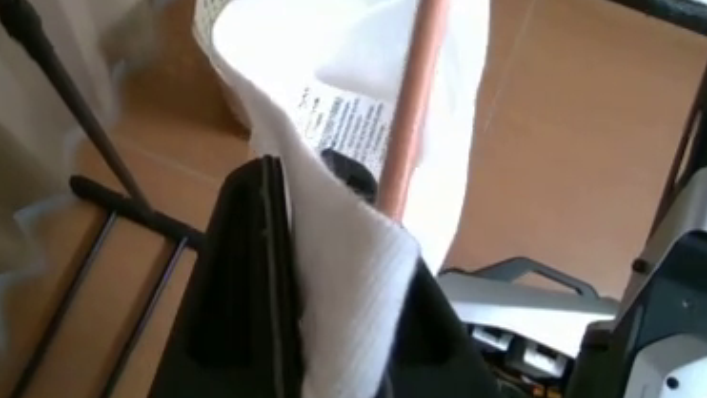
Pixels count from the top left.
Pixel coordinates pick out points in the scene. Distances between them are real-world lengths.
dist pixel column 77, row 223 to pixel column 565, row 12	1249 millimetres
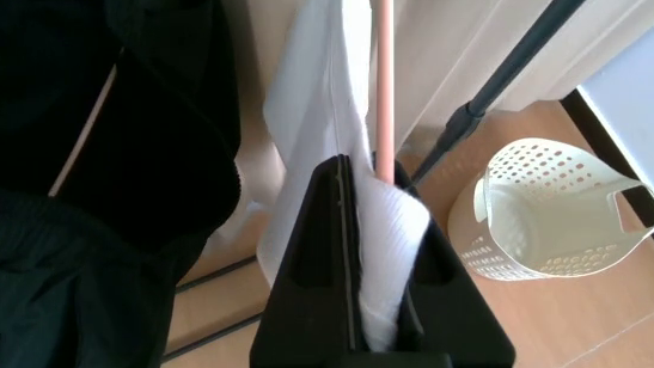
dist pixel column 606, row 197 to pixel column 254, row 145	954 millimetres
